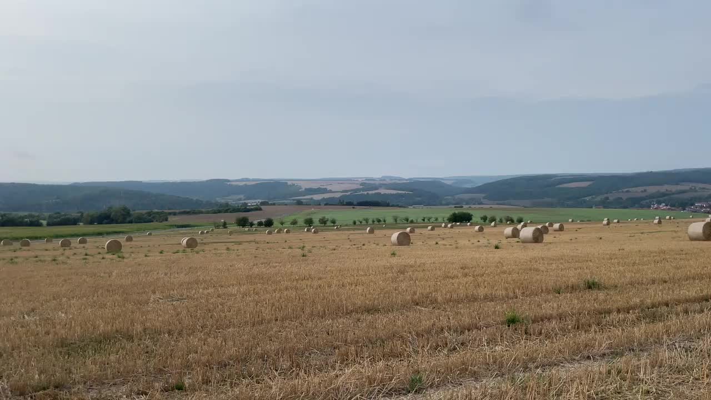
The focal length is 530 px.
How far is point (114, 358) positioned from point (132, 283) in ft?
28.8

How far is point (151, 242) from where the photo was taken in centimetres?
4800

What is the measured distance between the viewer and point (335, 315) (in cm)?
998

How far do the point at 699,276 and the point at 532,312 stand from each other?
7.07 meters

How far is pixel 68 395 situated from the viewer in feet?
19.4

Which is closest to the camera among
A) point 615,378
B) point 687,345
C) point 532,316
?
point 615,378

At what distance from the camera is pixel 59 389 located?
6266mm

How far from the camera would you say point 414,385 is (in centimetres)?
607

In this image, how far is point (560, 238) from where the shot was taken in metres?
36.2

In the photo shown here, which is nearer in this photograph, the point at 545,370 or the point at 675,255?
the point at 545,370

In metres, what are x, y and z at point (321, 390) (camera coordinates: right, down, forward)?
(-0.38, 2.11, 5.82)

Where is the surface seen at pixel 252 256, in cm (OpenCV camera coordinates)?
(-491, 271, 2509)

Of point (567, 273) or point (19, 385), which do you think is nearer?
point (19, 385)

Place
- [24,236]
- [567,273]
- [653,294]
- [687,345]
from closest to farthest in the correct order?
[687,345], [653,294], [567,273], [24,236]

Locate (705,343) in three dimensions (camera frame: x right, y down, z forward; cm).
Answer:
(485, 198, 730)

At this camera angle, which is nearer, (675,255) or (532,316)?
(532,316)

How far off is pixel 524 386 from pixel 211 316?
621cm

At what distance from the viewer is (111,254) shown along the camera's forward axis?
3142 cm

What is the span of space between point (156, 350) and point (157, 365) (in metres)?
0.74

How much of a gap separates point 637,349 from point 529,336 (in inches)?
57.5

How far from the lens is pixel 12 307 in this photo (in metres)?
11.7

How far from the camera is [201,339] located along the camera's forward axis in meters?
8.15

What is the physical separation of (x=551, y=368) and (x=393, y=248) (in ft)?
75.6
